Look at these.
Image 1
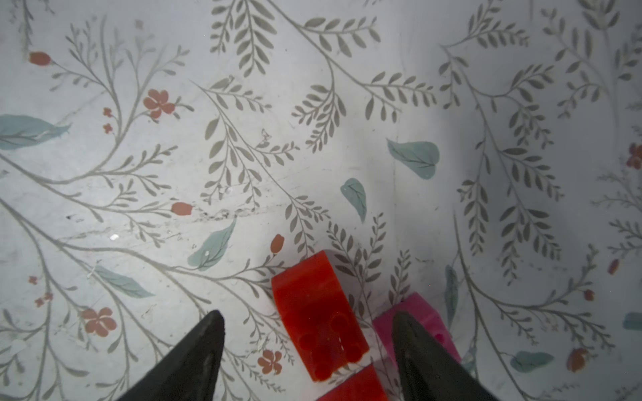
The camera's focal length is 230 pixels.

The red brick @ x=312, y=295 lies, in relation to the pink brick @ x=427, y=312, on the left side of it in the image.
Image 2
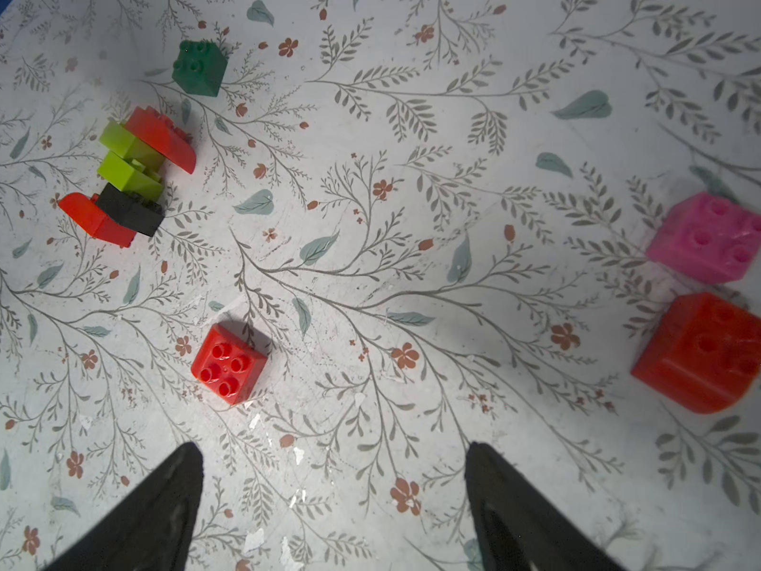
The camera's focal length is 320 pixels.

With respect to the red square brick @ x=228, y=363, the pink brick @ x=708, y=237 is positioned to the right in the frame.
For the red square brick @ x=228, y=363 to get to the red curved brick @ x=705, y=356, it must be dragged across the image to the right.
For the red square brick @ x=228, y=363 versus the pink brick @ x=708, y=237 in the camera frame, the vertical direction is down.
